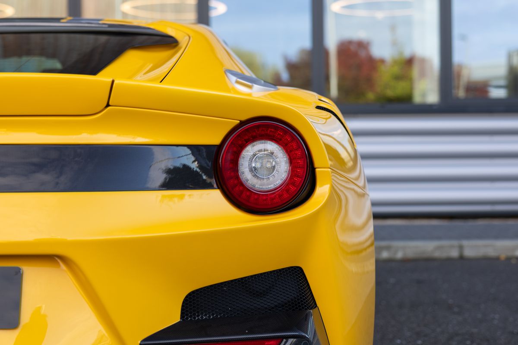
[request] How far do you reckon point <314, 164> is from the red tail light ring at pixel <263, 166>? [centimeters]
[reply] 9
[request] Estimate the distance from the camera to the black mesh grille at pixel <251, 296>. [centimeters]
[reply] 146
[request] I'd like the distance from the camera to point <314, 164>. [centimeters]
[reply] 149
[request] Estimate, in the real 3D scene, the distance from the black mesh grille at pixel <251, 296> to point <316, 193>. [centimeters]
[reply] 22
